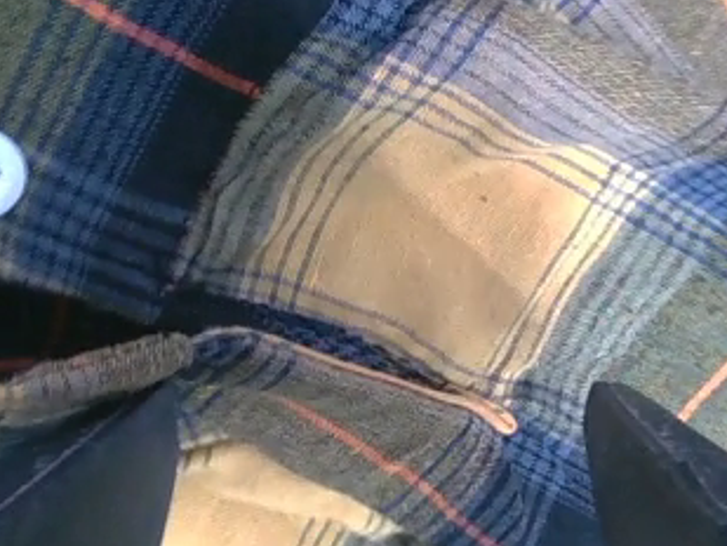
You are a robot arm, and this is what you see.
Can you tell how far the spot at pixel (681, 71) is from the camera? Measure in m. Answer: Roughly 0.164 m.
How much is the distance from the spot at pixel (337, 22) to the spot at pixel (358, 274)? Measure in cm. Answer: Roughly 4.0 cm.
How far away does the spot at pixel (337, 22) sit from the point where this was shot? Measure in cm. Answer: Roughly 13.8 cm.
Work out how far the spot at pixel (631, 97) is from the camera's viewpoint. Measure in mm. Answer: Roughly 159 mm.
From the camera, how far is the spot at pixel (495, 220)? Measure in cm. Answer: Roughly 16.2 cm.
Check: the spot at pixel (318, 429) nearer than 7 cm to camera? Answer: No.
